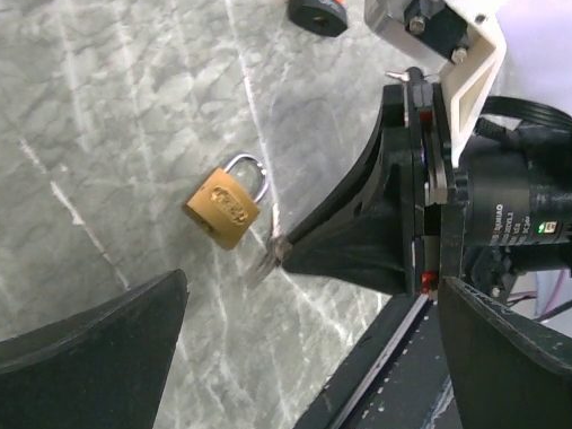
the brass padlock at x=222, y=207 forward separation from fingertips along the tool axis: 0.085 metres
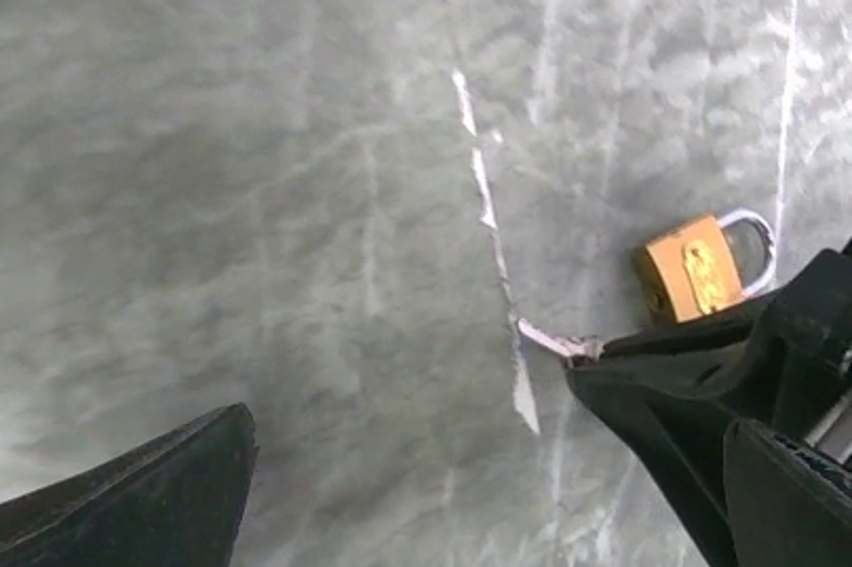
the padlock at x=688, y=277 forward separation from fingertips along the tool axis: 0.104 metres
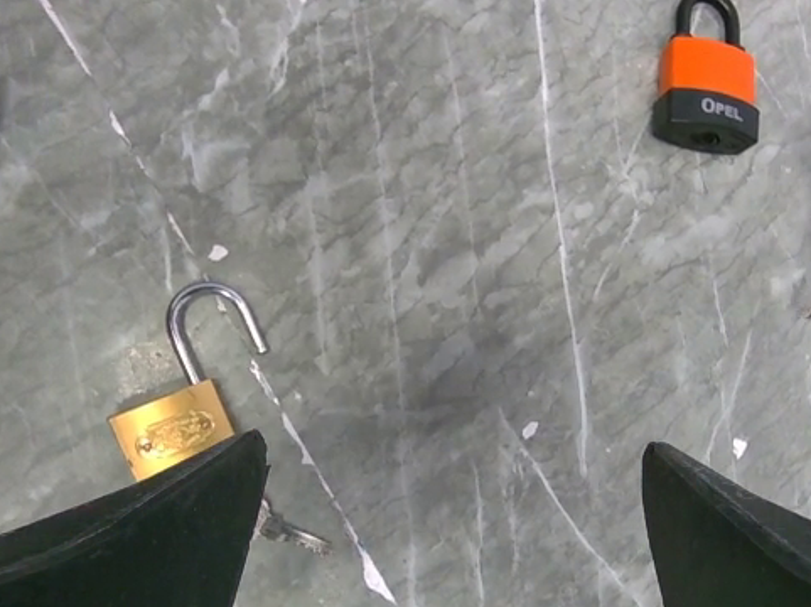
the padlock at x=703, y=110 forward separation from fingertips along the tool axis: 0.185 metres
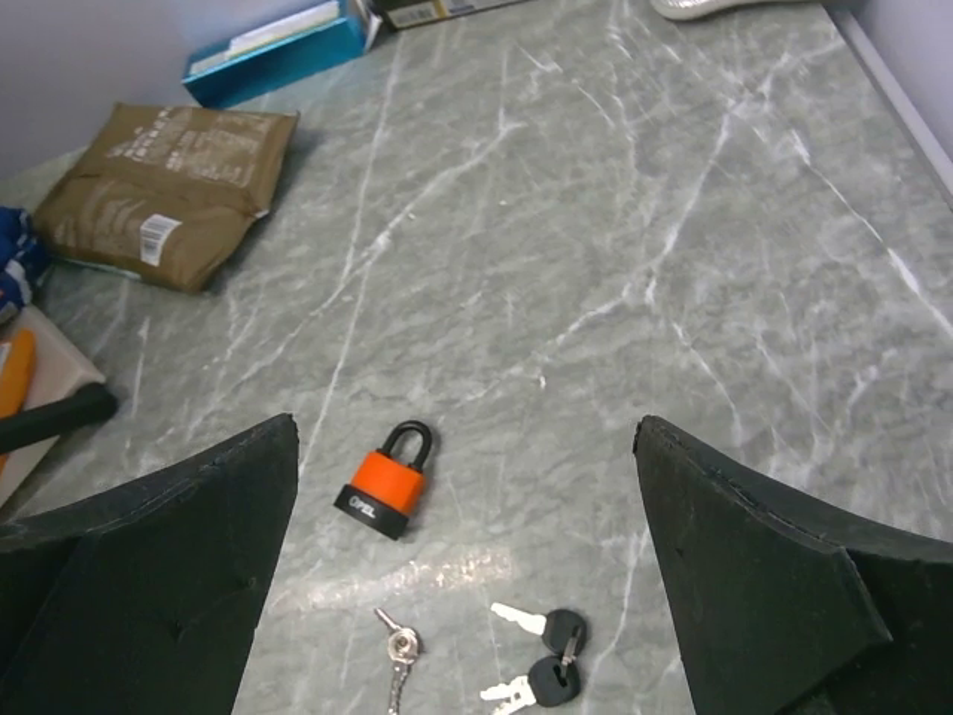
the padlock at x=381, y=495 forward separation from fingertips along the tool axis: 0.081 metres
